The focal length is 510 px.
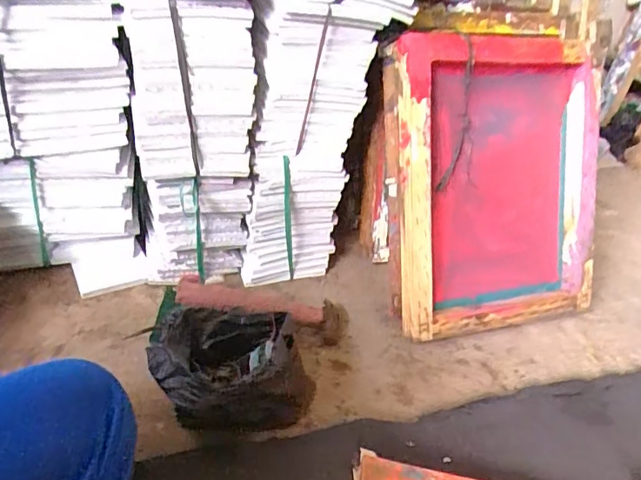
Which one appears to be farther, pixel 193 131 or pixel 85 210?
pixel 85 210

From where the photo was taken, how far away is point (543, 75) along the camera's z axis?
80.3cm

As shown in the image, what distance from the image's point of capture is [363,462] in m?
0.62

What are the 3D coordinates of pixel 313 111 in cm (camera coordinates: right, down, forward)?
(-1.0, -19.4, 76.8)

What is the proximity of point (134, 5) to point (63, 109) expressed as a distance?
0.19 metres

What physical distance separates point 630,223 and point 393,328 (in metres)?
0.69

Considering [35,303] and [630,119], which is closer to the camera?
[35,303]

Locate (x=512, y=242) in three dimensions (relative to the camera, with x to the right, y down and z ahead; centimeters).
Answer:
(33.3, 0.4, 87.8)

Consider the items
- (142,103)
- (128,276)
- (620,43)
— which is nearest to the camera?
(142,103)

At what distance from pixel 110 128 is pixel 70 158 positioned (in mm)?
77

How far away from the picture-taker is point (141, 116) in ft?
2.25

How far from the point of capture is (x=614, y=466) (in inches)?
27.24

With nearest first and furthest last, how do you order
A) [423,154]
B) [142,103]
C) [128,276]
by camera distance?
[142,103]
[423,154]
[128,276]

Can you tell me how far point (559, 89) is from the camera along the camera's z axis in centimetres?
81.6

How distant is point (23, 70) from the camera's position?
2.143 feet

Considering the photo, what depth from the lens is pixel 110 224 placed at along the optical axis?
2.761ft

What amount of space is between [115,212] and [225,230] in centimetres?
18.2

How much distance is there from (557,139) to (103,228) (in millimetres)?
768

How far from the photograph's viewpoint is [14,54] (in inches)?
25.15

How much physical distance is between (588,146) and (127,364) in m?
0.81

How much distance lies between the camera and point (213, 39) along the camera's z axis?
0.63 m

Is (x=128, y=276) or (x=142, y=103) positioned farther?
(x=128, y=276)

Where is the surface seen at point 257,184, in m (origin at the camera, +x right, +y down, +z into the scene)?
(-0.099, -0.088, 0.806)
